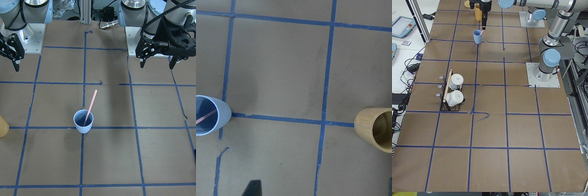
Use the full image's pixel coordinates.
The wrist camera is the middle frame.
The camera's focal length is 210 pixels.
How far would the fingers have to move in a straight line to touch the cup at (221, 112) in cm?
32.1 centimeters

